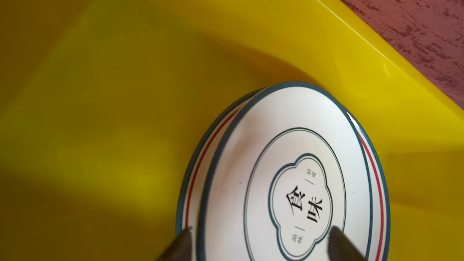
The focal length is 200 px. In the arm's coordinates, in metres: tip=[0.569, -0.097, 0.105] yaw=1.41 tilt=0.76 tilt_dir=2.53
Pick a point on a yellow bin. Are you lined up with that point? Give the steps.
Yellow bin: pixel (124, 76)
Spot straight below the gripper: (234, 221)
Gap right in the picture ~ -0.078 m
Gap up in the picture ~ 0.097 m
Picture right, in the arm's axes = (cos(yaw), sin(yaw)) = (cos(1.41), sin(1.41)) = (0.160, 0.987)
Picture up, in the arm's axes = (-sin(yaw), cos(yaw)) = (-0.987, 0.160)
Move = gap right * picture right + gap up * picture up = -0.078 * (0.160, 0.987) + 0.097 * (-0.987, 0.160) = (-0.108, -0.061) m
Goal = tip + move = (0.569, -0.097) + (-0.108, -0.061) = (0.461, -0.158) m
Distance to move = sqrt((-0.108)**2 + (-0.061)**2) = 0.124 m
Lined up (within 0.02 m)? 0.124 >= 0.02, so no
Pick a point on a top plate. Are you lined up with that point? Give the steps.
Top plate: pixel (239, 182)
Spot straight below the gripper: (234, 221)
Gap right in the picture ~ 0.002 m
Gap up in the picture ~ 0.023 m
Picture right, in the arm's axes = (cos(yaw), sin(yaw)) = (cos(1.41), sin(1.41)) = (0.160, 0.987)
Picture up, in the arm's axes = (-sin(yaw), cos(yaw)) = (-0.987, 0.160)
Move = gap right * picture right + gap up * picture up = 0.002 * (0.160, 0.987) + 0.023 * (-0.987, 0.160) = (-0.022, 0.006) m
Goal = tip + move = (0.569, -0.097) + (-0.022, 0.006) = (0.547, -0.091) m
Distance to move = sqrt((-0.022)**2 + 0.006**2) = 0.023 m
Lined up (within 0.02 m)? 0.023 >= 0.02, so no
